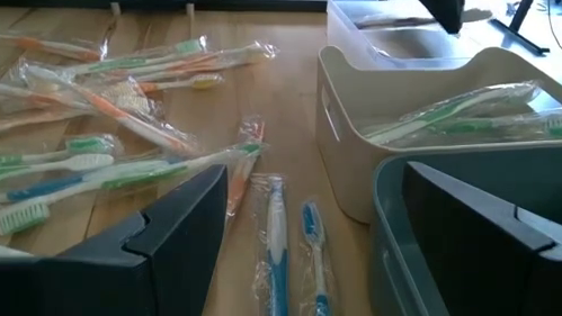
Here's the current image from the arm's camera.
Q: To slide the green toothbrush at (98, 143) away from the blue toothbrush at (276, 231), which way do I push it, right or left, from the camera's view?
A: left
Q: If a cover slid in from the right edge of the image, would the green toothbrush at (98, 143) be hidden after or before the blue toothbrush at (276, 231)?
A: after
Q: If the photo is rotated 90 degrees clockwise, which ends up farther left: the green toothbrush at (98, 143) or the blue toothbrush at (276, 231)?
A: the blue toothbrush
